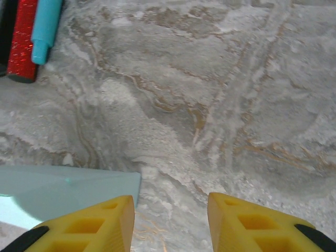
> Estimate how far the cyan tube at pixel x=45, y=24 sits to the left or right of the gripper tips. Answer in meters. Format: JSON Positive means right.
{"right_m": -0.21}
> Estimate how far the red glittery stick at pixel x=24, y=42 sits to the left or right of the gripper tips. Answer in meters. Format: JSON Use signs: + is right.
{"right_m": -0.25}
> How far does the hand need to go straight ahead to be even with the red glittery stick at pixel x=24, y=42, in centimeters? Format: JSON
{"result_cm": 31}
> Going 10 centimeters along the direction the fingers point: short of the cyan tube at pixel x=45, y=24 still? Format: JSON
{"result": true}
